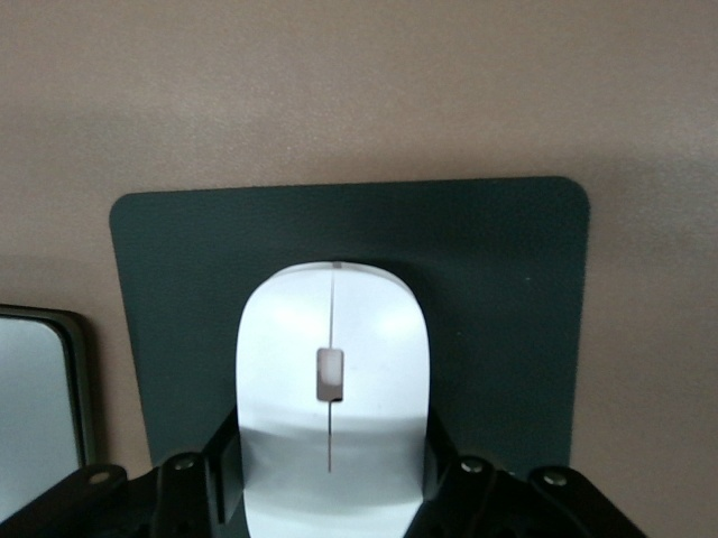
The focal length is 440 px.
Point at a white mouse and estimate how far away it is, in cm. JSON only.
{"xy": [332, 330], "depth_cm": 13.6}
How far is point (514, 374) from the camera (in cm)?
15.6
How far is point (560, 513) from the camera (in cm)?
9.5
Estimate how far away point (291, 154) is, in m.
0.148
